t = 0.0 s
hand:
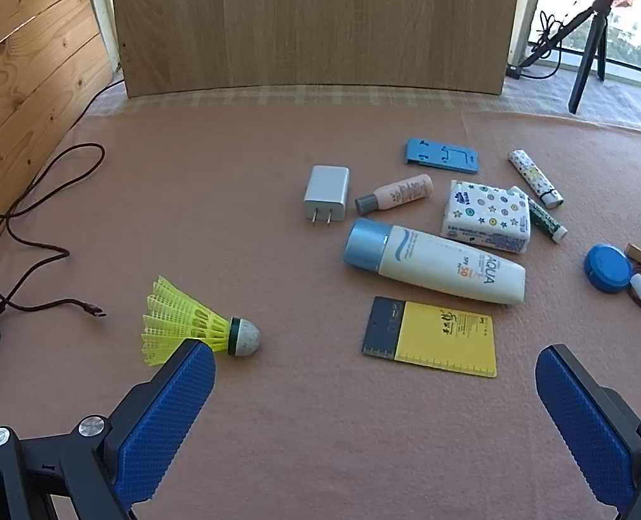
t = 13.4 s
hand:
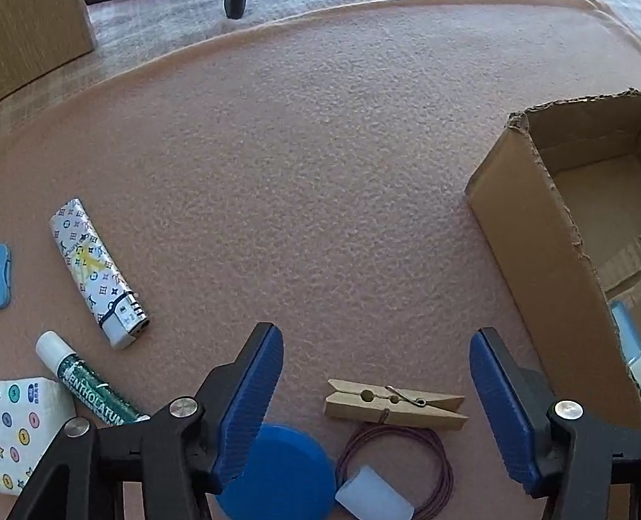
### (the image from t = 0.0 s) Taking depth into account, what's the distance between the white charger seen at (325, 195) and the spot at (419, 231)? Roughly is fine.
86 millimetres.

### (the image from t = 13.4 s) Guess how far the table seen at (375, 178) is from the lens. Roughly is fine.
196 millimetres.

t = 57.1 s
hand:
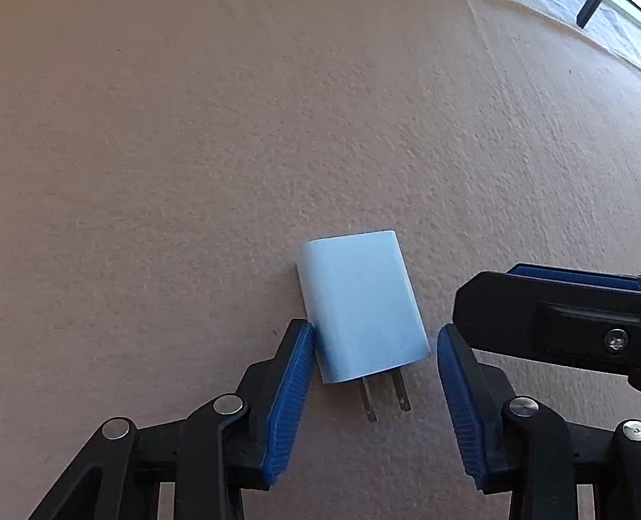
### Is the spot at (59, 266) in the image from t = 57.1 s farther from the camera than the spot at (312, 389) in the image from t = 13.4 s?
Nope.

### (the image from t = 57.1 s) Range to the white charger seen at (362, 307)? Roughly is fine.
119 millimetres.

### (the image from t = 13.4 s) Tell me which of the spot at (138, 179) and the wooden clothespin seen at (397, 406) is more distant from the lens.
The spot at (138, 179).

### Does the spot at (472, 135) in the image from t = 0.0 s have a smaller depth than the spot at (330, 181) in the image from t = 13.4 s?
Nope.

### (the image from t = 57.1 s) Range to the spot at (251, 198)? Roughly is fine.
150 millimetres.

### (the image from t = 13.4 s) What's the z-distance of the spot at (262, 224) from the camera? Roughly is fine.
184 millimetres.

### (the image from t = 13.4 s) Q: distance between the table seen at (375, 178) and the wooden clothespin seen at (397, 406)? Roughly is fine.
113 millimetres.

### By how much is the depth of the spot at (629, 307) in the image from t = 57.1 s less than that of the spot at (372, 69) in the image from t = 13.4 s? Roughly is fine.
163 millimetres.

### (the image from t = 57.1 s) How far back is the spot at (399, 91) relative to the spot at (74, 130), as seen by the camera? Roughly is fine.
49 millimetres.

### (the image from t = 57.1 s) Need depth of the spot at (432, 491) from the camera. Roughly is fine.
129 millimetres.

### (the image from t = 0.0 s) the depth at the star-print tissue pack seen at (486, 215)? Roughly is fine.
300 millimetres.

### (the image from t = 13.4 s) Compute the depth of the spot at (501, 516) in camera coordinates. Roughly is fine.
139 millimetres.

